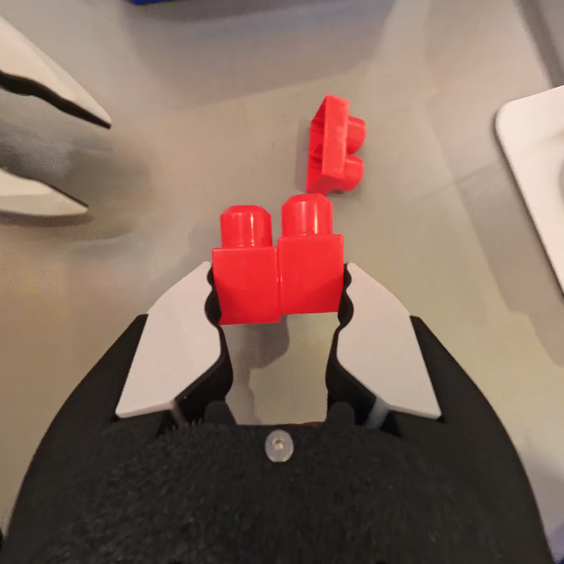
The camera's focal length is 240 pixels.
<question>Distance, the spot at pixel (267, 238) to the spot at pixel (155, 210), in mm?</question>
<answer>114 millimetres</answer>
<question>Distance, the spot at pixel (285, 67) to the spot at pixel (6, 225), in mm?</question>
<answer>249 millimetres</answer>
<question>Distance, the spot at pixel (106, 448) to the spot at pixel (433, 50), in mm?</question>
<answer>372 millimetres</answer>
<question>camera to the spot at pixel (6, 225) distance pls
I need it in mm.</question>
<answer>165 millimetres</answer>
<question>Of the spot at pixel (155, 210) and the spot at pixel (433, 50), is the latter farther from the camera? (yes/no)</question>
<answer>Yes</answer>
